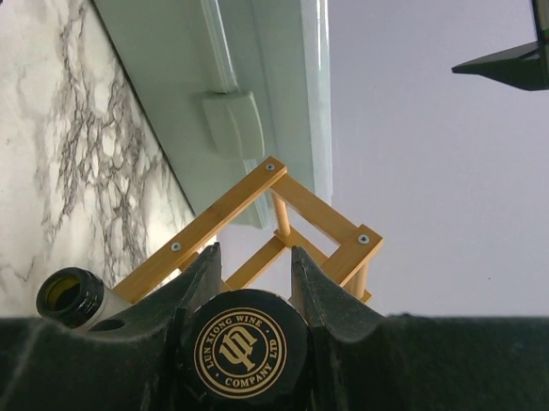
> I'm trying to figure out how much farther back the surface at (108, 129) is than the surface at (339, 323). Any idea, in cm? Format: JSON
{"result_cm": 28.5}
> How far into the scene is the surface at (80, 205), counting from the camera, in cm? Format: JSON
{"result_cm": 31.0}
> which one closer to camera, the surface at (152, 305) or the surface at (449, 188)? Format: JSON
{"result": "surface at (152, 305)"}
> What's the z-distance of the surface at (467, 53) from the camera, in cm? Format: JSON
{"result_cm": 65.8}
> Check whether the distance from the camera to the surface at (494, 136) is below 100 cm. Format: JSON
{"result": true}
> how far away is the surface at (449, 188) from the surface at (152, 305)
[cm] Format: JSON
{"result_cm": 68.0}
